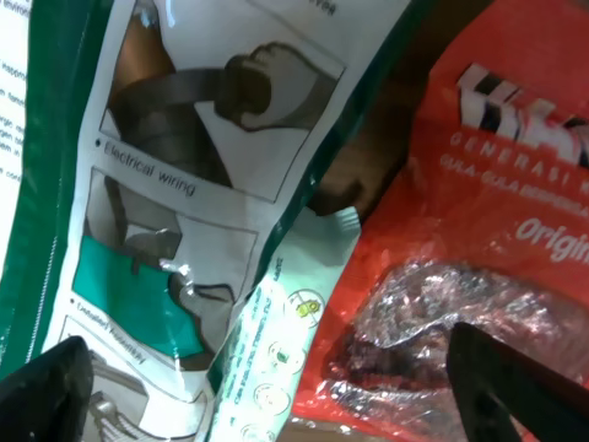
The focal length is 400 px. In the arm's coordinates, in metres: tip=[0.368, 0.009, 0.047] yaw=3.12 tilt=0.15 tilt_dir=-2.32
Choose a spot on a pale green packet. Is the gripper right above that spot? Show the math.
Pale green packet: pixel (259, 364)
Where the gripper would land: (250, 304)
Gap right in the picture ≈ 0.003 m
Gap up in the picture ≈ -0.024 m
Picture right, in the arm's axes = (cos(yaw), sin(yaw)) = (cos(3.12), sin(3.12)) = (-1.000, 0.022)
Picture up, in the arm's axes = (-sin(yaw), cos(yaw)) = (-0.022, -1.000)
Move = gap right × picture right + gap up × picture up = 0.003 × (-1.000, 0.022) + (-0.024) × (-0.022, -1.000) = (-0.002, 0.024) m
Target = tip + move = (0.368, 0.009) + (-0.002, 0.024) = (0.366, 0.033) m
Length of the move = √((-0.002)² + 0.024²) = 0.024 m
Lined up (within 0.02 m)? 0.024 ≥ 0.02, so no
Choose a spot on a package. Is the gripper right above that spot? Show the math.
Package: pixel (507, 241)
Where the gripper would land: (250, 304)
Gap right in the picture ≈ 0.072 m
Gap up in the picture ≈ 0.023 m
Picture right, in the arm's axes = (cos(yaw), sin(yaw)) = (cos(3.12), sin(3.12)) = (-1.000, 0.022)
Picture up, in the arm's axes = (-sin(yaw), cos(yaw)) = (-0.022, -1.000)
Move = gap right × picture right + gap up × picture up = 0.072 × (-1.000, 0.022) + 0.023 × (-0.022, -1.000) = (-0.073, -0.021) m
Target = tip + move = (0.368, 0.009) + (-0.073, -0.021) = (0.295, -0.012) m
Length of the move = √((-0.073)² + (-0.021)²) = 0.076 m
Lined up (within 0.02 m)? 0.076 ≥ 0.02, so no
